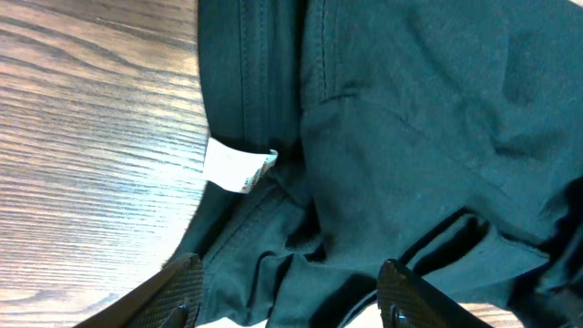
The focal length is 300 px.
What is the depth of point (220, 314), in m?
0.19
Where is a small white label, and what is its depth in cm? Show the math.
Position in the image: (235, 168)
Edge pixels: (205, 161), (264, 173)
Size in pixels = √((264 - 205)² + (173 - 161)²) = 60 px
Actual size ≈ 3.0 cm
Distance from the camera = focal length · actual size / size in pixels = 300 · 3.0 / 60 = 15.0 cm
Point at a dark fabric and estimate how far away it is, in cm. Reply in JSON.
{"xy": [410, 97], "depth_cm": 14.2}
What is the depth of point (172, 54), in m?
0.12
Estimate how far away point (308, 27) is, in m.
0.12
